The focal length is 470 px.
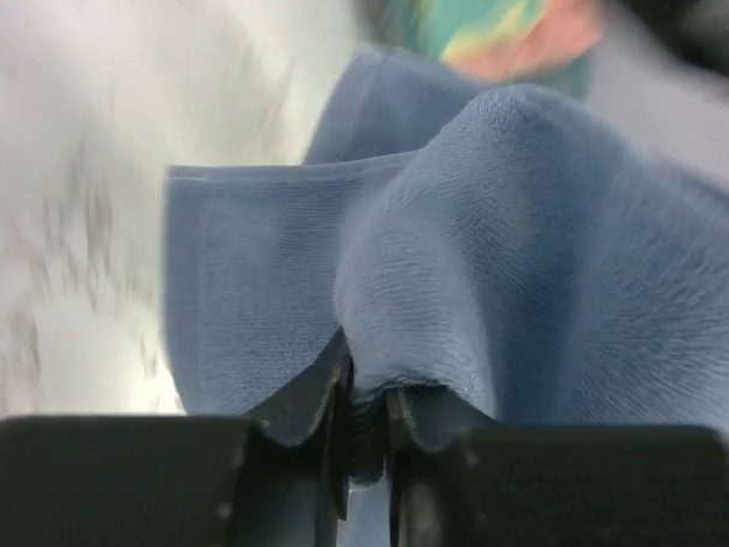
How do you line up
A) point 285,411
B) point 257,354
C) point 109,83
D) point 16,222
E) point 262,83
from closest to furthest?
point 285,411, point 257,354, point 16,222, point 109,83, point 262,83

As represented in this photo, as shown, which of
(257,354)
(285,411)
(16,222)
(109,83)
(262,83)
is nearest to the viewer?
(285,411)

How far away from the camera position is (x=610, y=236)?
14.1cm

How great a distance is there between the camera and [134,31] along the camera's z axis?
0.955 feet

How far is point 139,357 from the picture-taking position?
292 millimetres

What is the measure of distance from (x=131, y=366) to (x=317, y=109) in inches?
9.50

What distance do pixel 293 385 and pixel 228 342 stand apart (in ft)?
0.276

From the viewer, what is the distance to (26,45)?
25.4cm

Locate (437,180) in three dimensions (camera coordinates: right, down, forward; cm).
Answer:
(2.2, -2.8, 14.0)

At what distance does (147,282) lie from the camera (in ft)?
0.968

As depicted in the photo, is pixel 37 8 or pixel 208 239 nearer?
pixel 208 239

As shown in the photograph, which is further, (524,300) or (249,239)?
(249,239)

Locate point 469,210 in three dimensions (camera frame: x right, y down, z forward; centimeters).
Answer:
(3.1, -1.9, 13.8)

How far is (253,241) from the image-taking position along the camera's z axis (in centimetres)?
17.8

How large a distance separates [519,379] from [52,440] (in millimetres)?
129

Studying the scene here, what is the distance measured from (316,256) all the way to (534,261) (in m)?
0.075

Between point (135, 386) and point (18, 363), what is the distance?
0.207ft

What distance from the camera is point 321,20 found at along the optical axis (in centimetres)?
38.9

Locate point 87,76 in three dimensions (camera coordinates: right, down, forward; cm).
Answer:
(-16.3, -11.6, 27.3)

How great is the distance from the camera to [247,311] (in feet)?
0.562

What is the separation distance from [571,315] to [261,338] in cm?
10.4

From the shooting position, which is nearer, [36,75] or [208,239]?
[208,239]

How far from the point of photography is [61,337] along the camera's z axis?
0.264 metres
